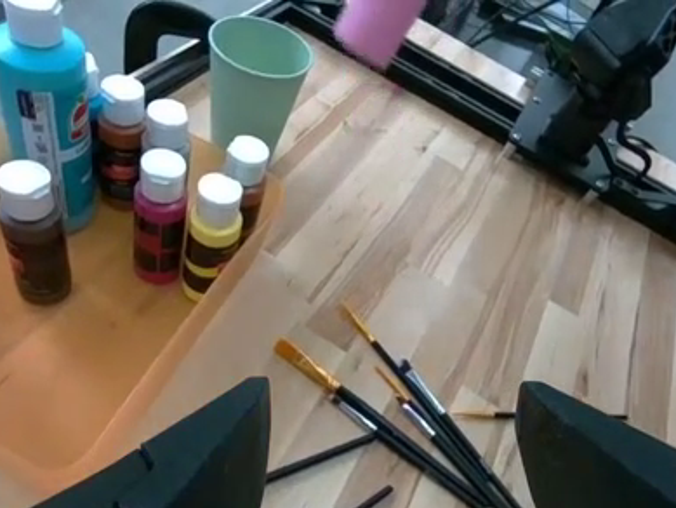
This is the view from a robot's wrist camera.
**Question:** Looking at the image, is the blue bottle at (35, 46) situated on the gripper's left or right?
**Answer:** Left.

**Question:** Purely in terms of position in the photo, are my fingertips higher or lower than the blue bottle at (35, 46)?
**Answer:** Lower.

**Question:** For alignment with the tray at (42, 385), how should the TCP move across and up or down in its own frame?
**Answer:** 19.6 cm to the left; 10.0 cm down.

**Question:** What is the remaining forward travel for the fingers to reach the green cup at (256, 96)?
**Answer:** 36.9 cm.

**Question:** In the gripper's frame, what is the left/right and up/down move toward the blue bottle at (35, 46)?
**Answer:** 17.9 cm to the left; 9.1 cm up.

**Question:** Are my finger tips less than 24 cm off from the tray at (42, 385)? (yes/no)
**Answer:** No.

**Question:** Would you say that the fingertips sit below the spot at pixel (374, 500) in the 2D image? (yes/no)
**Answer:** No.

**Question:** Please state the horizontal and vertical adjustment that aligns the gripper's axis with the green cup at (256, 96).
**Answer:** 8.1 cm to the left; 6.8 cm up.

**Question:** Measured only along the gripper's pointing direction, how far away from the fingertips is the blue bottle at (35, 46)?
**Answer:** 23.7 cm.

